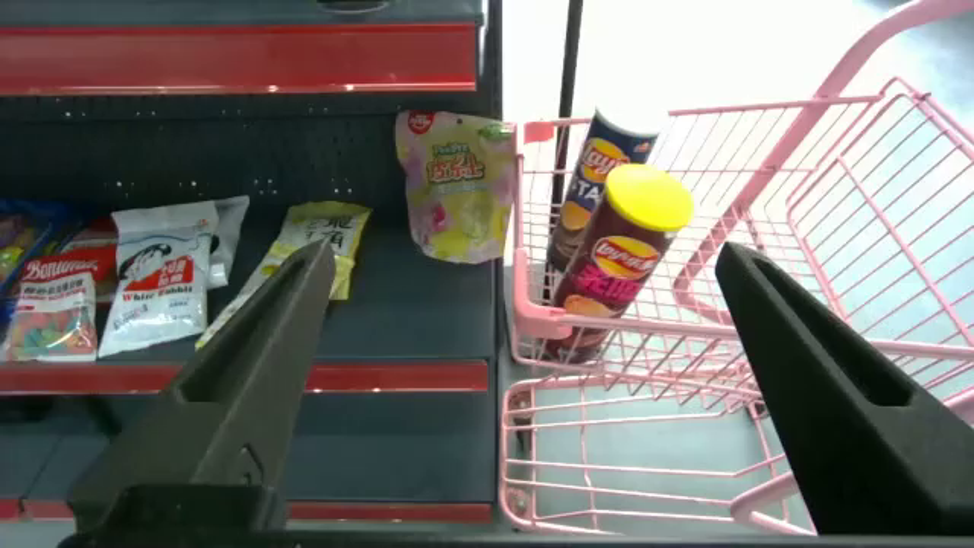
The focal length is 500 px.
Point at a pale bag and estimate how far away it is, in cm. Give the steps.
Location: (452, 183)
Opposite edges: (455, 113), (455, 262)
Size in pixels = 262 - 113 = 149 px
Real size ≈ 20.3 cm
Depth = focal length * real size / size in pixels = 500 * 20.3 / 149 = 68.1 cm
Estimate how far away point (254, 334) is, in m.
0.087
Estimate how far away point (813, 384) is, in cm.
8.4
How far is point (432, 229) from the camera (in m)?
0.707
